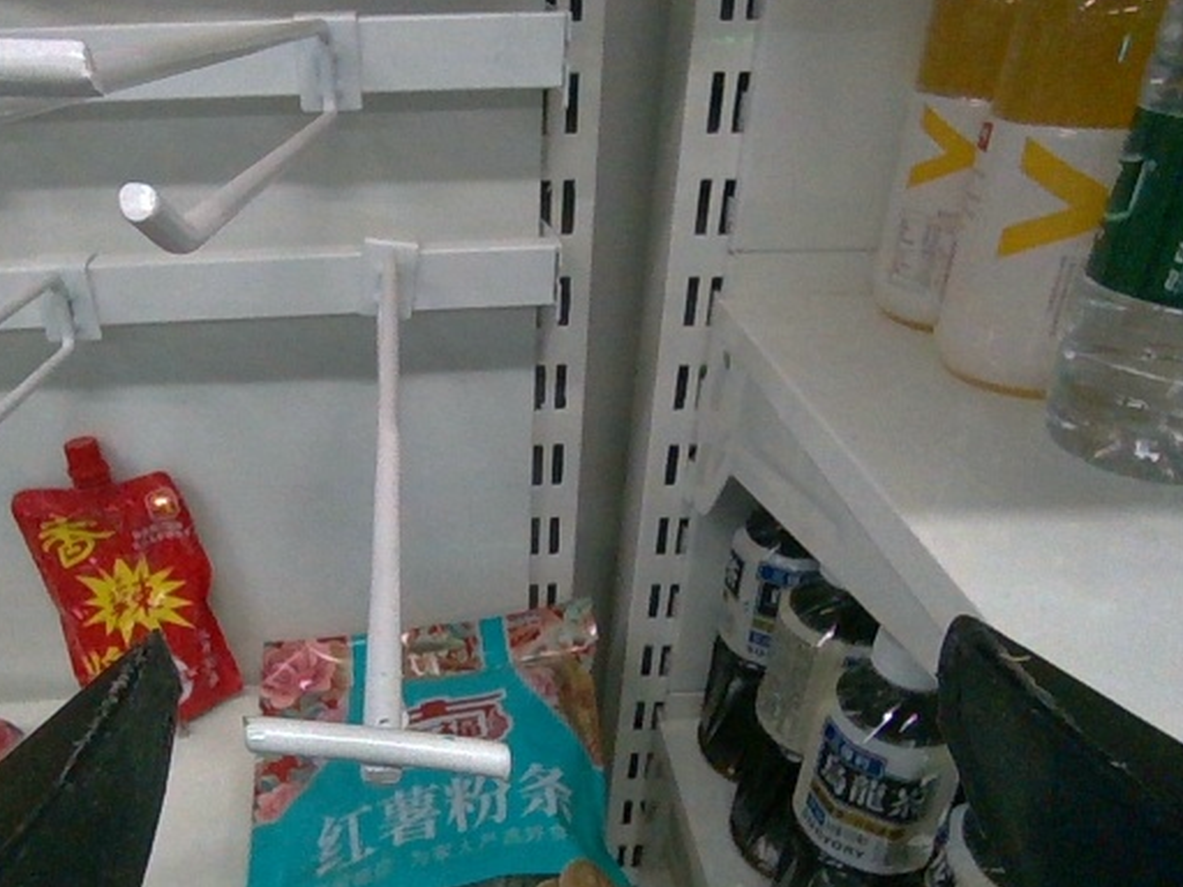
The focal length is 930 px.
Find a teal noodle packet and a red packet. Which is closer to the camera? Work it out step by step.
Teal noodle packet: pixel (380, 881), depth: about 41.3 cm
Red packet: pixel (116, 550), depth: about 50.5 cm
Comparison: 41.3 < 50.5
Closer: teal noodle packet
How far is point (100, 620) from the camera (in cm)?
51.2
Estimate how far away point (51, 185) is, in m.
0.413
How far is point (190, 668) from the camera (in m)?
0.530
